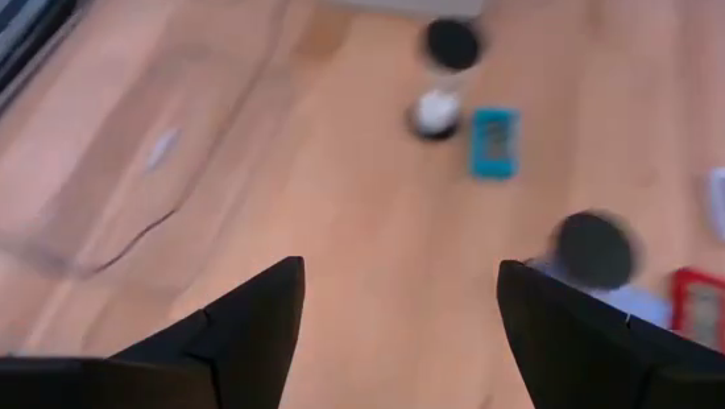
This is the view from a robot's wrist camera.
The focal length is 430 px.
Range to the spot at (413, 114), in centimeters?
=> 40 centimeters.
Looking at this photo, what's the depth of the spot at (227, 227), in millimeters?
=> 350 millimeters.
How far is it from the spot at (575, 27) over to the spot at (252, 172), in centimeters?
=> 36 centimeters.
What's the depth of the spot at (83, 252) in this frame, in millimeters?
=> 341 millimeters.
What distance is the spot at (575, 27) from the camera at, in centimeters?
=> 44 centimeters.
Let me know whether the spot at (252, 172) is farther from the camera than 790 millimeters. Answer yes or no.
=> No.
